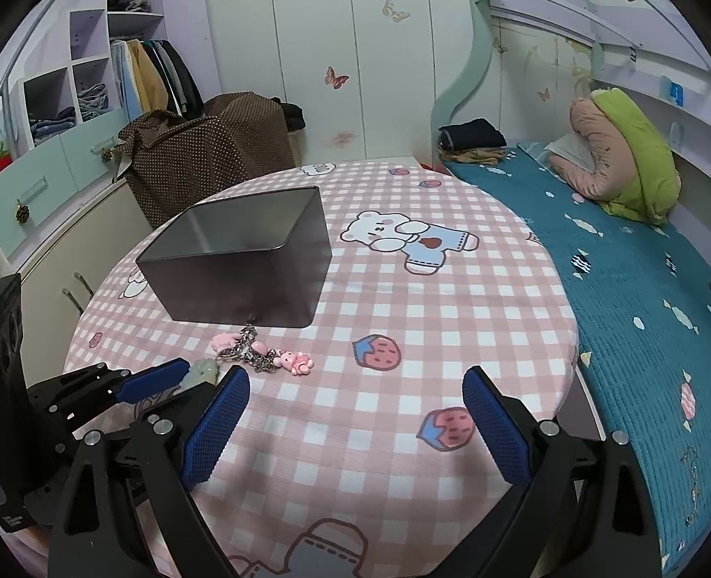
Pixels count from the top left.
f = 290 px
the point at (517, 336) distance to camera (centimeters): 17
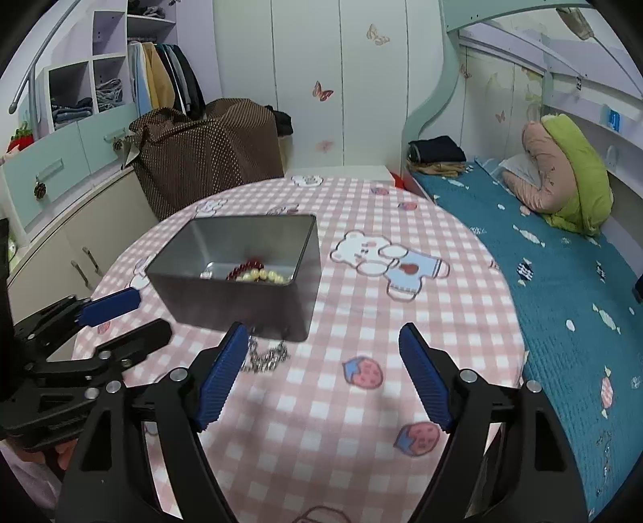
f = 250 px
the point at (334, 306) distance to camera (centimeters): 23
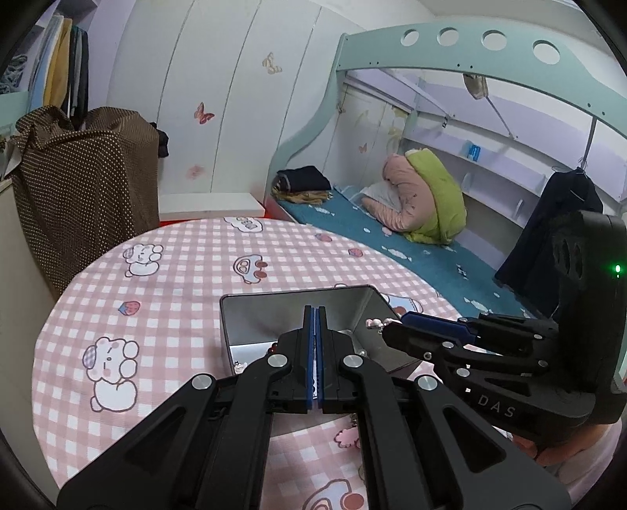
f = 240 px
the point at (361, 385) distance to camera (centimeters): 7
